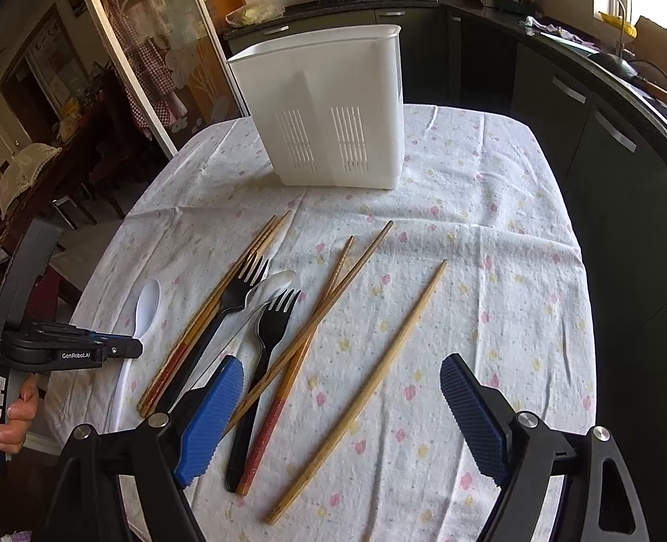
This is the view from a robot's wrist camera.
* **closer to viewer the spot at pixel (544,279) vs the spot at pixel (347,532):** The spot at pixel (347,532)
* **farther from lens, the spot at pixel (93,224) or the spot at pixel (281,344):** The spot at pixel (93,224)
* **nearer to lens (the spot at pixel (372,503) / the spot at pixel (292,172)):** The spot at pixel (372,503)
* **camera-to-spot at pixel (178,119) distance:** 1.053 meters
